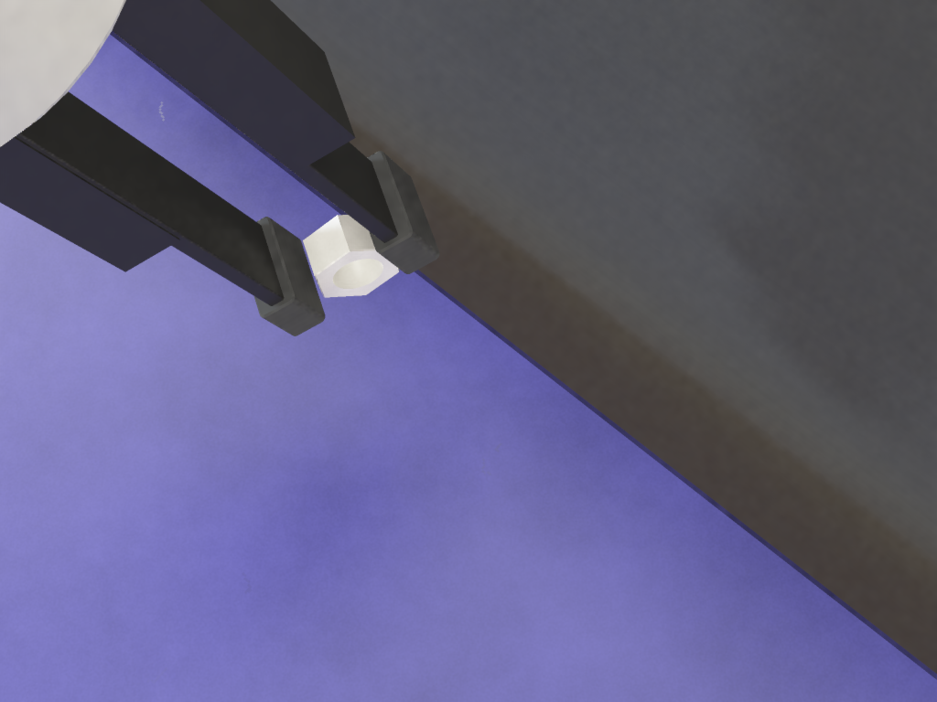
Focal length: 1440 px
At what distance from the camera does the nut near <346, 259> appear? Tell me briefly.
In this image, the depth of the nut near <346, 259> is roughly 33.0 cm.

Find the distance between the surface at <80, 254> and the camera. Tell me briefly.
From where the picture was taken, the surface at <80, 254> is about 43.4 cm away.

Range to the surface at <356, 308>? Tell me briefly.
The surface at <356, 308> sits 42.8 cm from the camera.

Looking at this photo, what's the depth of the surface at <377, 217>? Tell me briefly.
The distance from the camera to the surface at <377, 217> is 31.0 cm.

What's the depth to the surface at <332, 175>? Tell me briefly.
The range from the camera to the surface at <332, 175> is 29.4 cm.

